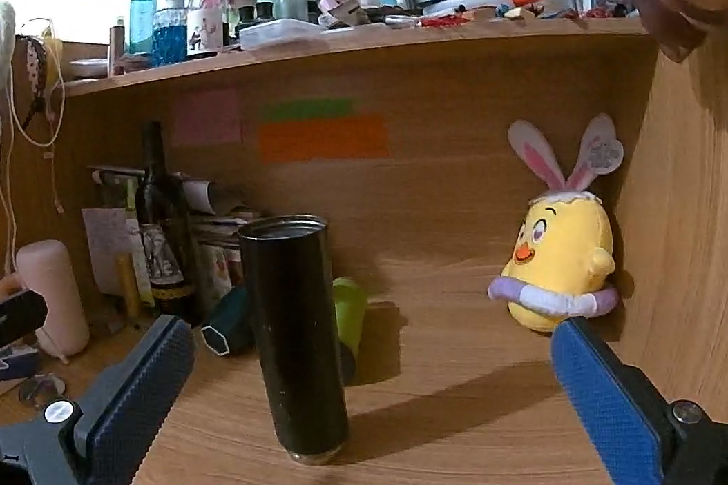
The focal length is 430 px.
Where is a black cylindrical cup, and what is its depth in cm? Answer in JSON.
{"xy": [284, 253], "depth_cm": 27.0}
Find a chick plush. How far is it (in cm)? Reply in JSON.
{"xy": [552, 278], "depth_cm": 44.6}
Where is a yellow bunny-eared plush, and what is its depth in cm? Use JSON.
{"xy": [564, 243], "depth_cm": 45.0}
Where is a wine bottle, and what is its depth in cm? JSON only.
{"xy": [161, 203], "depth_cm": 52.5}
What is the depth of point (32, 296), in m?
0.15
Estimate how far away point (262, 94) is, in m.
0.65
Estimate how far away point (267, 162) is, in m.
0.67
